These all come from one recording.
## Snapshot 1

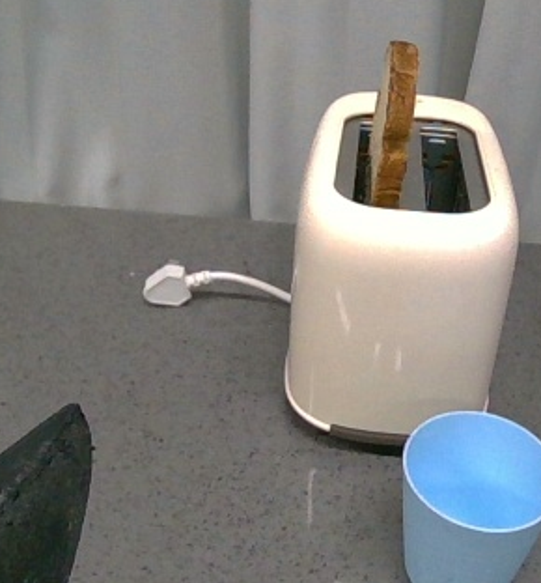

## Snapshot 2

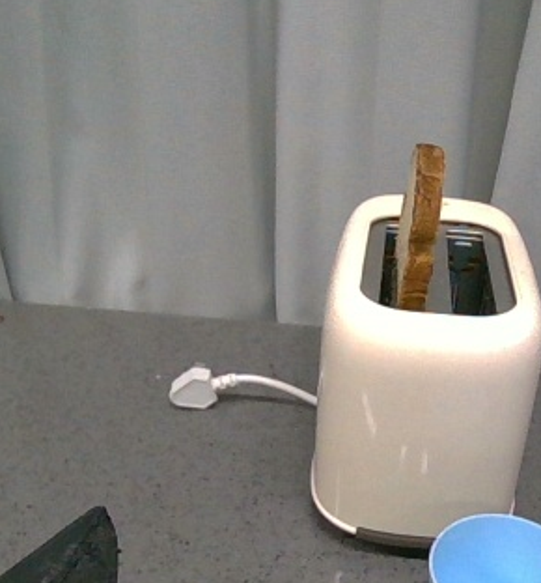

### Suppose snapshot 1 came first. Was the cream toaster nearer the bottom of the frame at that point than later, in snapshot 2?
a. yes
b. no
b

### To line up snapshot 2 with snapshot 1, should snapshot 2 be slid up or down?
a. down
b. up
b

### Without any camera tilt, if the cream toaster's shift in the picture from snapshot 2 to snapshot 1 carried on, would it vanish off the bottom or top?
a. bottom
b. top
b

